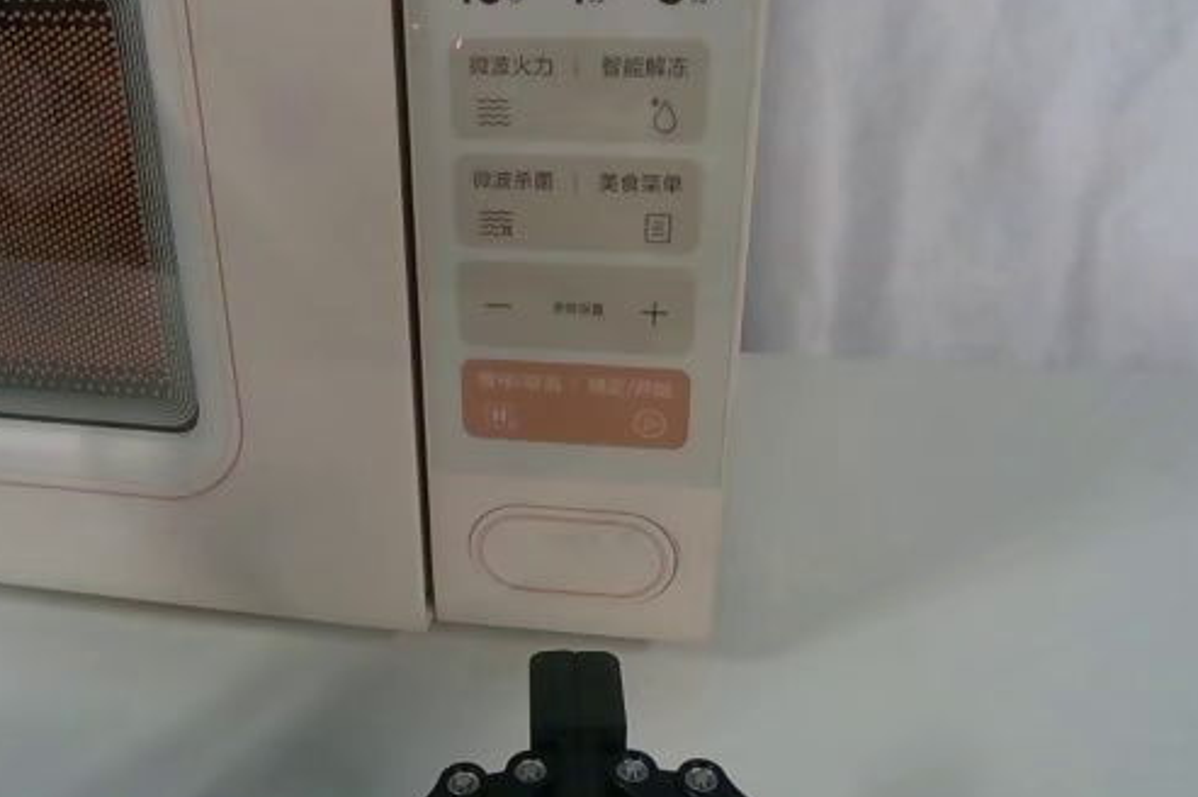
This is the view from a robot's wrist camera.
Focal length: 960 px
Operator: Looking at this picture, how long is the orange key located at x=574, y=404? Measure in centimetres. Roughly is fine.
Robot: Roughly 6 cm at its longest.
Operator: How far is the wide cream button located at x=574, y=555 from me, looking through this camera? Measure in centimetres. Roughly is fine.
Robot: The camera is 27 cm from the wide cream button located at x=574, y=555.
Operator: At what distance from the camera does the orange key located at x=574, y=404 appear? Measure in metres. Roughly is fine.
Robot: It's about 0.25 m away.
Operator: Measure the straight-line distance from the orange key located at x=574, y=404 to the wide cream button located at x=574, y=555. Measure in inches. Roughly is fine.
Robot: I get 2 in.
